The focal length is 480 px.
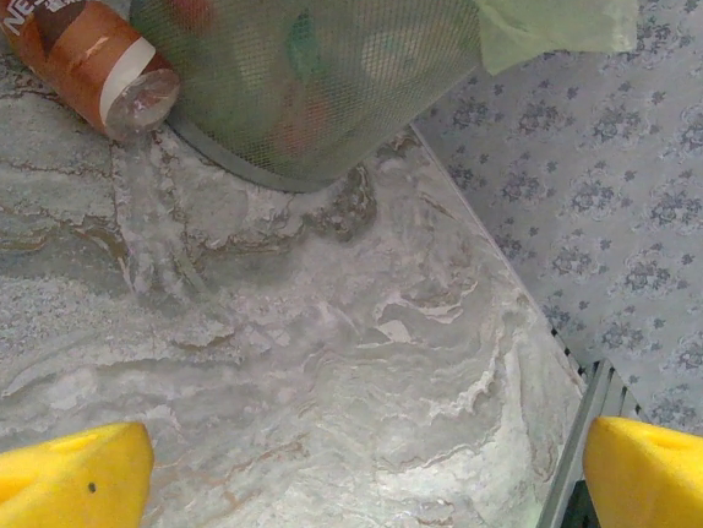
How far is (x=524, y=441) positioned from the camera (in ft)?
1.42

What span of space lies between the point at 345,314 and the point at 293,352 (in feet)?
0.20

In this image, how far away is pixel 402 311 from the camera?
409mm

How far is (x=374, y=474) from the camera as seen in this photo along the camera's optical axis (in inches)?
12.44

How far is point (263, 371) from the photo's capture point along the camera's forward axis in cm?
30.0

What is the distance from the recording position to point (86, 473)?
7.4 cm

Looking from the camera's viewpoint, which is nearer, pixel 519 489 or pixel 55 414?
pixel 55 414

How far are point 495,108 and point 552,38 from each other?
0.37m

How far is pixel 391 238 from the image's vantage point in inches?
17.54

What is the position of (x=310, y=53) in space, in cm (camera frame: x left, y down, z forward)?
(2.4, -12.2, 27.9)

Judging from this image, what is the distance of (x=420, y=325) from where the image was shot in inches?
16.40

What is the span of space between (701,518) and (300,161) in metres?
0.32

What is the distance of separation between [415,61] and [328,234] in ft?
0.52

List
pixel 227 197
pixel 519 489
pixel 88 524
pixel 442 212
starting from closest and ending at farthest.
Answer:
pixel 88 524, pixel 227 197, pixel 519 489, pixel 442 212

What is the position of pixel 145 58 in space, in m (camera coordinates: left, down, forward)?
(0.115, -0.114, 0.267)

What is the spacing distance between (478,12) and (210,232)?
0.680 ft

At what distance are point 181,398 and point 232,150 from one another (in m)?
0.17

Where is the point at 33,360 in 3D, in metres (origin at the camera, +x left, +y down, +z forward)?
(0.150, 0.046, 0.226)

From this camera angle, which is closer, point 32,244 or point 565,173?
point 32,244

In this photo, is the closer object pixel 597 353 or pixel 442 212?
pixel 442 212

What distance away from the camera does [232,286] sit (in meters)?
0.31

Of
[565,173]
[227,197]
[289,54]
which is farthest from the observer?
[565,173]

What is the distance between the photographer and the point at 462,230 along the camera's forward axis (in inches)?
21.08
